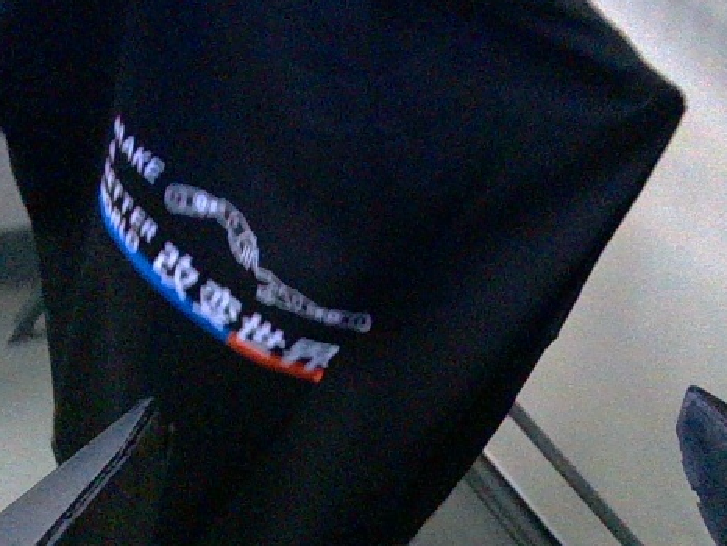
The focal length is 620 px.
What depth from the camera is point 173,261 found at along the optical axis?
414 millimetres

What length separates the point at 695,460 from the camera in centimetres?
9.7

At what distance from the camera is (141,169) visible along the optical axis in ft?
1.317

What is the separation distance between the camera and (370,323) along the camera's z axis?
0.372 meters

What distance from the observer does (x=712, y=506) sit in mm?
93

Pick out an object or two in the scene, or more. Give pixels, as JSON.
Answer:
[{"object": "low rack bar", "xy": [592, 504]}, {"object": "shirt", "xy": [358, 75]}]

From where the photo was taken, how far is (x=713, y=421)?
9.3cm

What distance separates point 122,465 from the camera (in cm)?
8.3

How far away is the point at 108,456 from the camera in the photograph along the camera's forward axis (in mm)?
83
